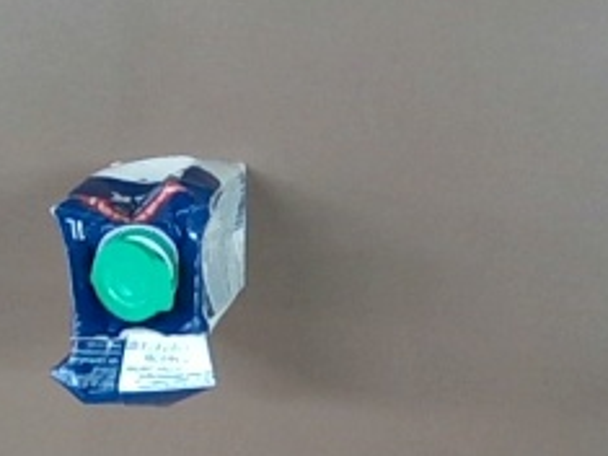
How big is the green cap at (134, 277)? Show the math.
Actual span ≈ 3.5 cm
Endpoints: (134, 226), (134, 322)
Span in pixels = 322 - 226 = 96 px
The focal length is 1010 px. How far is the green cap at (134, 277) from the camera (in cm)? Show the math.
Distance from the camera = focal length × actual span / span in pixels = 1010 × 3.5 / 96 = 36.8 cm
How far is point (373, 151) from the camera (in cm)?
55.1
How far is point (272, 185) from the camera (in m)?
0.56
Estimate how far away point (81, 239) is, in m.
0.37
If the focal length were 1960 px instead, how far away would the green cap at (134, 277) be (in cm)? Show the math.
Distance from the camera = focal length × actual span / span in pixels = 1960 × 3.5 / 96 = 71.5 cm
